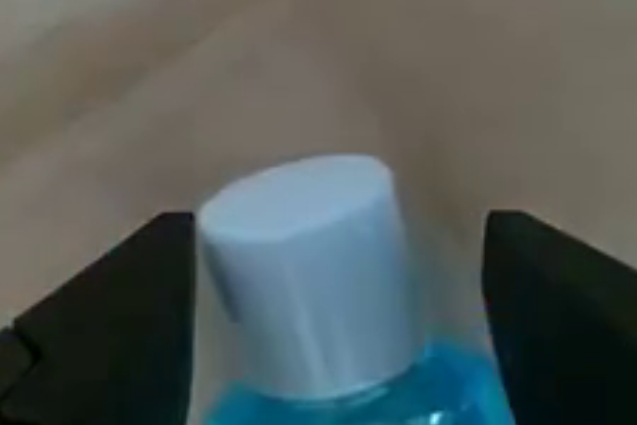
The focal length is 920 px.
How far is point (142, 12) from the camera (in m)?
0.108
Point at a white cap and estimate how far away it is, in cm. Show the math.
Pixel: (307, 259)
Edges: (285, 166), (339, 395)
Apparent size = sqrt((339 - 285)^2 + (395 - 166)^2) = 235 px
Real size: about 2.7 cm
Depth = focal length * real size / apparent size = 920 * 2.7 / 235 = 10.6 cm
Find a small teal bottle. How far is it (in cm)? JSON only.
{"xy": [329, 417], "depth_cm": 10.8}
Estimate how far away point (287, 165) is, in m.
0.111
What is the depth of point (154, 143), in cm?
11.2
